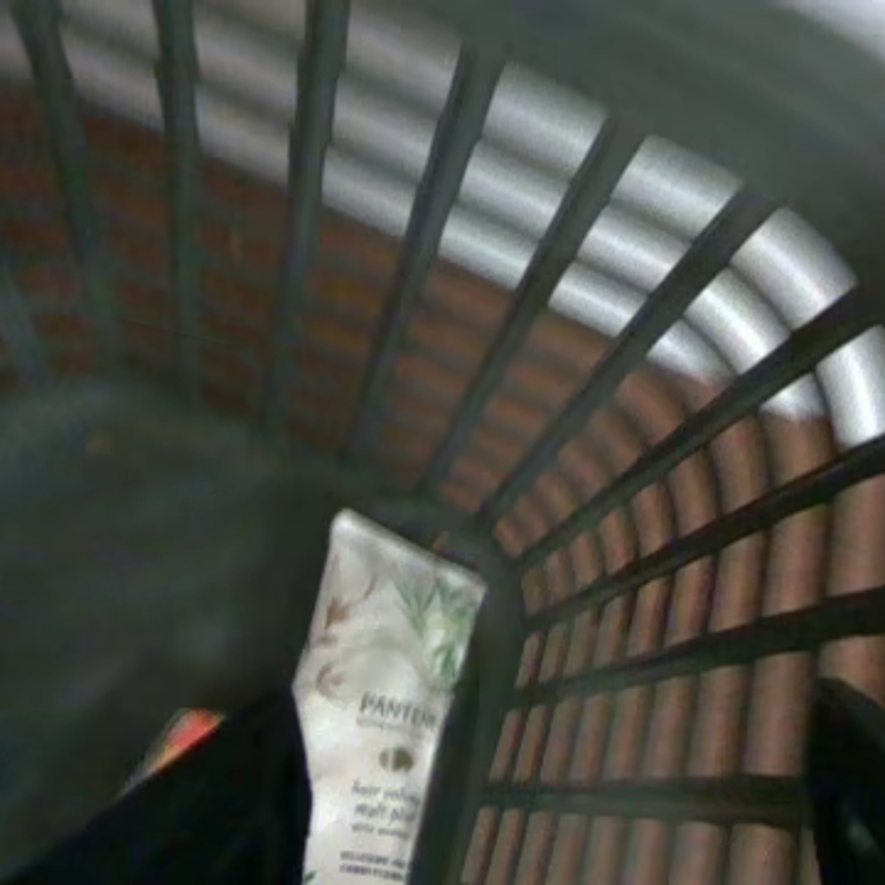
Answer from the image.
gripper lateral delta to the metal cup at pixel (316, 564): no metal cup visible
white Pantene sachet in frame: true
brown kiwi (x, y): not found
